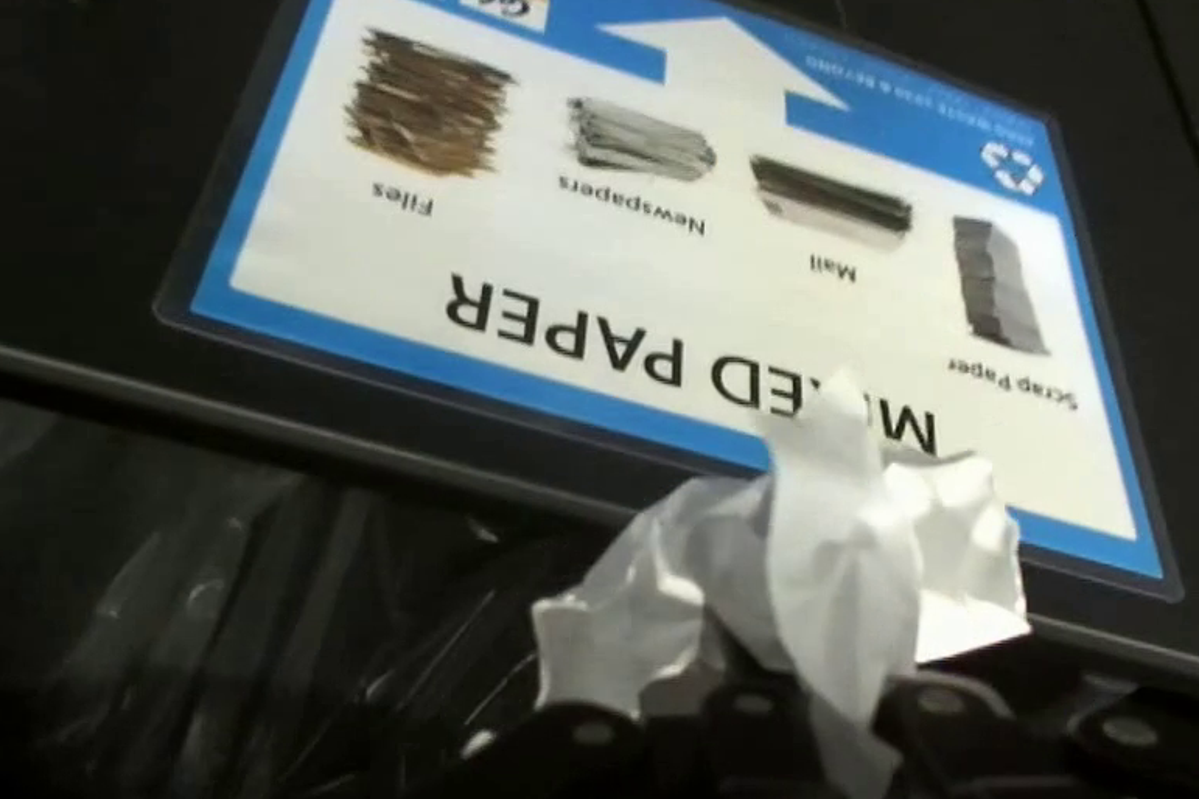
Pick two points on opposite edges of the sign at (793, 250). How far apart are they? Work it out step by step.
True size ≈ 27.9 cm
Endpoints: (265, 107), (1103, 335)
Apparent size = √((1103 − 265)² + (335 − 107)²) = 868 px
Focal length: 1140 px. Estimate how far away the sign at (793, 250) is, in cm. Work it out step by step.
Distance = focal length × true size ÷ apparent size = 1140 × 27.9 ÷ 868 = 36.6 cm
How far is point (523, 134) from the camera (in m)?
0.348
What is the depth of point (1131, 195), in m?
0.446
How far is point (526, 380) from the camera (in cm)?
29.6
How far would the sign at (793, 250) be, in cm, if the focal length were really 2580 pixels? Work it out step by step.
Distance = focal length × true size ÷ apparent size = 2580 × 27.9 ÷ 868 = 82.9 cm
